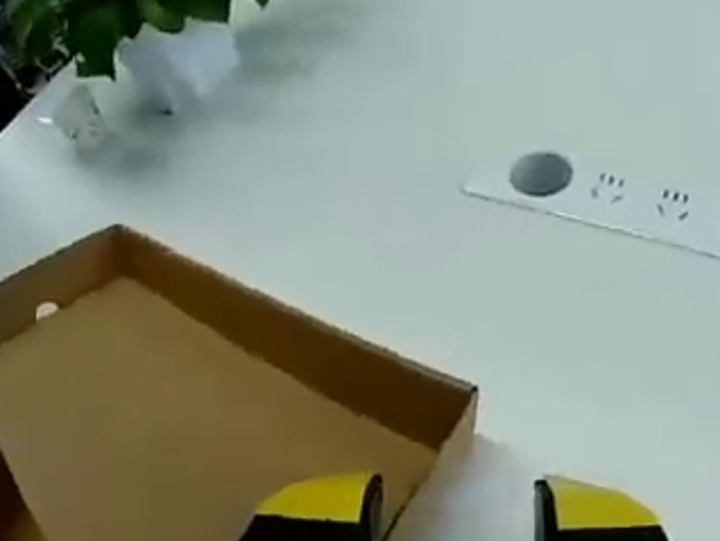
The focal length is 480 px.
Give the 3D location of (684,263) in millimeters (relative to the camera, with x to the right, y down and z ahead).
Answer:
(172, -2, 213)

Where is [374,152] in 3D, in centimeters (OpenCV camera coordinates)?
(1.0, -8.9, 35.7)

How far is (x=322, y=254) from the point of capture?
1.022 feet

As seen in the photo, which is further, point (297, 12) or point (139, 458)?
point (297, 12)

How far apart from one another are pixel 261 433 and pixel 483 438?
0.331 feet

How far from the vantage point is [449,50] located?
16.56 inches

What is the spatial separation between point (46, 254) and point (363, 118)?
402mm

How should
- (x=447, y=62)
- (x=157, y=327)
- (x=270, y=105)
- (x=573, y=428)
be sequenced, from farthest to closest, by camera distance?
1. (x=270, y=105)
2. (x=447, y=62)
3. (x=157, y=327)
4. (x=573, y=428)

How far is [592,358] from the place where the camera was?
206mm

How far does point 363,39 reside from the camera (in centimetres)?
49.9

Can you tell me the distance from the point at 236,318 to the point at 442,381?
127mm

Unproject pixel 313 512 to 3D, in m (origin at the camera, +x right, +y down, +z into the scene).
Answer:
(-0.012, 0.050, 0.091)

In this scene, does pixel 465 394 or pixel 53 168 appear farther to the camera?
pixel 53 168

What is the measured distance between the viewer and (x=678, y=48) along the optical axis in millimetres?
320

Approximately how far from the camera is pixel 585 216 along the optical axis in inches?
10.04

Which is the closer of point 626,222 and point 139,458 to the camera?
point 139,458

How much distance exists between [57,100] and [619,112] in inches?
47.34

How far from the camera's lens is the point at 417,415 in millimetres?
192

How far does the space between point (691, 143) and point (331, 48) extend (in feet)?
1.304

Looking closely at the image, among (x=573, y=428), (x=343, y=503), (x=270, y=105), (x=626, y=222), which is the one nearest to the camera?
(x=343, y=503)

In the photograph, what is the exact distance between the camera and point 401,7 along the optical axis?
1.736 ft

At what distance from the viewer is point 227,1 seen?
0.450 metres

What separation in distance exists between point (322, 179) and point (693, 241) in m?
0.261
